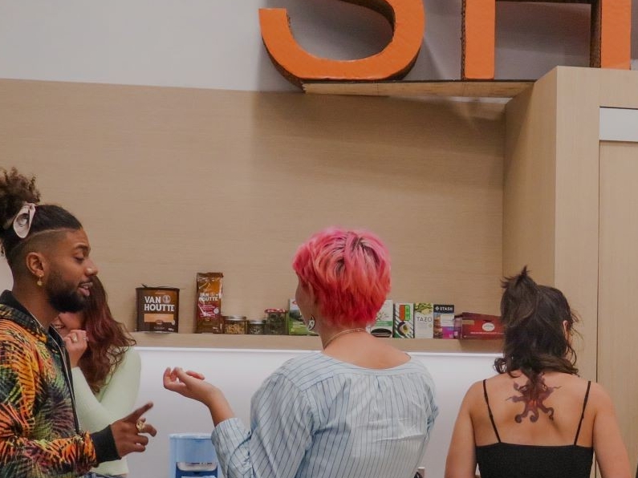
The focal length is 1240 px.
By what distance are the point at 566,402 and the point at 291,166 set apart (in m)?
2.08

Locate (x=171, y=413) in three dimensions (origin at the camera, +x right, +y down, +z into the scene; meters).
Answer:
(-0.58, 0.69, 4.98)

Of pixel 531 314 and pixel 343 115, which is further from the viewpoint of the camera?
pixel 343 115

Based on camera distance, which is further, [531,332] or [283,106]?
[283,106]

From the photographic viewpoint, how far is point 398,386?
2527mm

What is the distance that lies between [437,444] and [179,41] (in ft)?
6.33

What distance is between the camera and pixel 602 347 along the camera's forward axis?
171 inches

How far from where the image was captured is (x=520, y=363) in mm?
3247

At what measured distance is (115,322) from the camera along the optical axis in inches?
143

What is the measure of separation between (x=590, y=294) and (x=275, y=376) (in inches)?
83.5

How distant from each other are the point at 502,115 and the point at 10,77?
1.95 m

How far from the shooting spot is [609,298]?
4.36 meters

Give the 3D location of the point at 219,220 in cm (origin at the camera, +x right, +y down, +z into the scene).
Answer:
(-39, -7, 494)

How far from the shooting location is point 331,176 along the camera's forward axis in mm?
4983

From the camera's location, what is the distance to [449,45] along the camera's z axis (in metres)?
5.12

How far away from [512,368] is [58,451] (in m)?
1.30

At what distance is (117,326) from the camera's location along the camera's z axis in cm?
363

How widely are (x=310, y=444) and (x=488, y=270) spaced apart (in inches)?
104

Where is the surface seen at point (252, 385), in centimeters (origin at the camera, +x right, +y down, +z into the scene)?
(-26, 58, 497)

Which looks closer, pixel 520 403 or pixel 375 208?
pixel 520 403

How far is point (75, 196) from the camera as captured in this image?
4.90 metres
